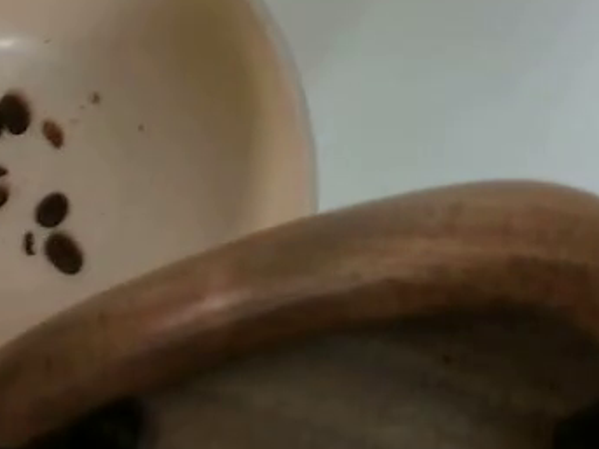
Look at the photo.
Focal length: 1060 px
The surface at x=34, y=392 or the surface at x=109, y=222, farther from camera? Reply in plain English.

The surface at x=109, y=222, I'd say.

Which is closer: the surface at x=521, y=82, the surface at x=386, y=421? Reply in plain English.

Pretty sure it's the surface at x=386, y=421.

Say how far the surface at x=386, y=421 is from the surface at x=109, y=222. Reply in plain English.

Best guess: 8.8 inches.

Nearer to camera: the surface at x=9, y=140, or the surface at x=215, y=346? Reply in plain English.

The surface at x=215, y=346.

